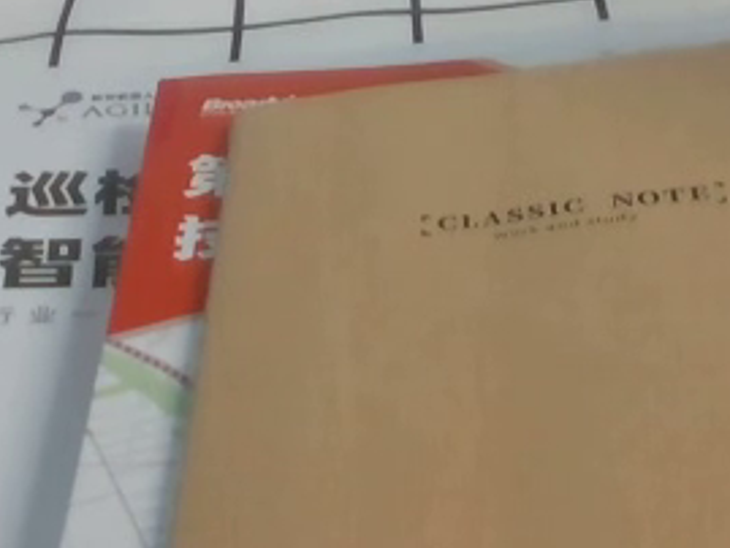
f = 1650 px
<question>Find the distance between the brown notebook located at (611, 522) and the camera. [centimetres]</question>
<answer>about 26.7cm</answer>
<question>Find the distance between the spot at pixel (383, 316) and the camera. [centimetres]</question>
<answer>about 31.7cm</answer>
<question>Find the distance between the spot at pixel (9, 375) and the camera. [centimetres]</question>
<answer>about 34.1cm</answer>
